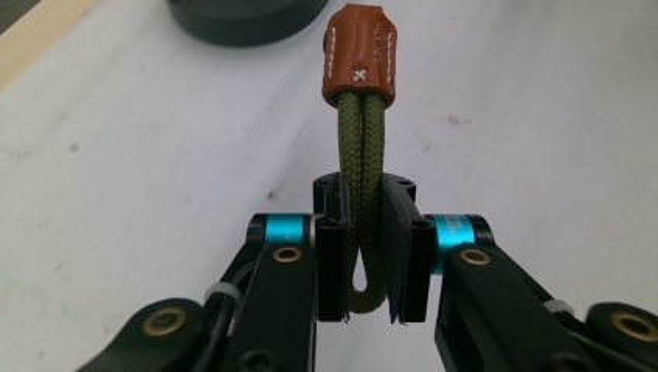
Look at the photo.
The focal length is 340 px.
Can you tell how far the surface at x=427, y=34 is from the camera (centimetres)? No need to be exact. ~29 centimetres
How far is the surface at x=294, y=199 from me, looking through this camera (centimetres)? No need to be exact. ~23 centimetres
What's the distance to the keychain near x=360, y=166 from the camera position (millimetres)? ~90 millimetres
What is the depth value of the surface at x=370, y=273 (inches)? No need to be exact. ~4 inches
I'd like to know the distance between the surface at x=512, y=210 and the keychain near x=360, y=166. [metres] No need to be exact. ~0.18 metres
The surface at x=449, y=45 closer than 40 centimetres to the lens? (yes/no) Yes
